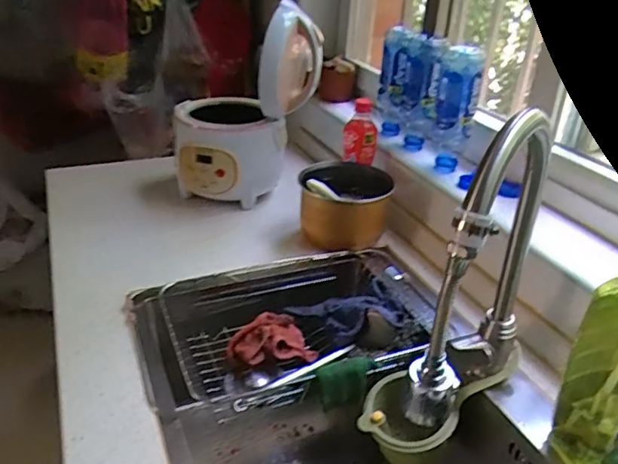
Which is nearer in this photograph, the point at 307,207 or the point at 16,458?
the point at 307,207

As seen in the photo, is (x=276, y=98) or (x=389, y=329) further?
(x=276, y=98)

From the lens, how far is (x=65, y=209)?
3.242 ft

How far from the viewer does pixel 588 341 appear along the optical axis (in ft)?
1.870

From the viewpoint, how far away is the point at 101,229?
966mm

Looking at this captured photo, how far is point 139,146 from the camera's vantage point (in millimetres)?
1259

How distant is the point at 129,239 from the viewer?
3.193 feet

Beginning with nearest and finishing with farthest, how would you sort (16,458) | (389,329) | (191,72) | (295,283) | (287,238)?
(389,329), (295,283), (287,238), (191,72), (16,458)

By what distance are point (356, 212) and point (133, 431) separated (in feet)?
1.496

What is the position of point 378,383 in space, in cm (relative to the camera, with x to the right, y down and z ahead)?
(9.4, 20.4, 75.0)

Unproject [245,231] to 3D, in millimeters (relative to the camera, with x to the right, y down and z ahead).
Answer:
(-114, -1, 1003)

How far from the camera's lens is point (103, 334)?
0.731 meters

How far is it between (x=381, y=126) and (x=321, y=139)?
0.809 ft

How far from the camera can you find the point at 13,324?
1724 millimetres

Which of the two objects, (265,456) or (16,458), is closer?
(265,456)

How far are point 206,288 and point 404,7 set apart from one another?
886mm

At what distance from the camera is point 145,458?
22.25 inches

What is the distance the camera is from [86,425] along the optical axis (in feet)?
1.975

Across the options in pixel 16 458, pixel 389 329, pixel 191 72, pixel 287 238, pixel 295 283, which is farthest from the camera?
pixel 16 458

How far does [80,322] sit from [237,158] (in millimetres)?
349

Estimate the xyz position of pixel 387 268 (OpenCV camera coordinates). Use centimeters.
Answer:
(12.6, 5.9, 90.2)

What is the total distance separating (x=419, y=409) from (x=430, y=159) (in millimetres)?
518

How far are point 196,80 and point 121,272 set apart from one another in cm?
54.4
